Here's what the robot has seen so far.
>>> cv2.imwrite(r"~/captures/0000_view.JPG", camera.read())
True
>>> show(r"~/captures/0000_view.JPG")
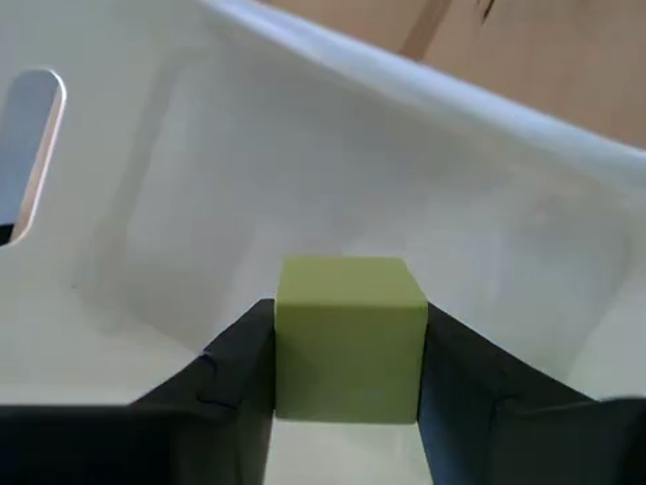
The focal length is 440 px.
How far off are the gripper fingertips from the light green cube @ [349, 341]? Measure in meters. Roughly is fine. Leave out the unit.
0.02
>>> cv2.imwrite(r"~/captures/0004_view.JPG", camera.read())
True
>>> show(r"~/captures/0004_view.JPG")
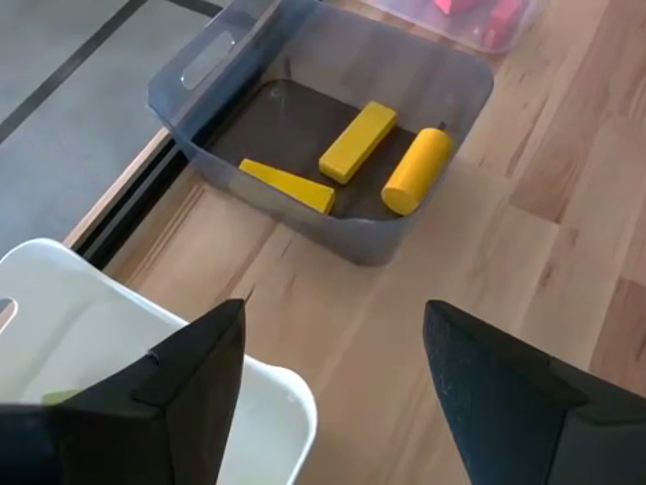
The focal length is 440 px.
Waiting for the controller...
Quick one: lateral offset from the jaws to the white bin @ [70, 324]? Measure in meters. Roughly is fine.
0.17 left
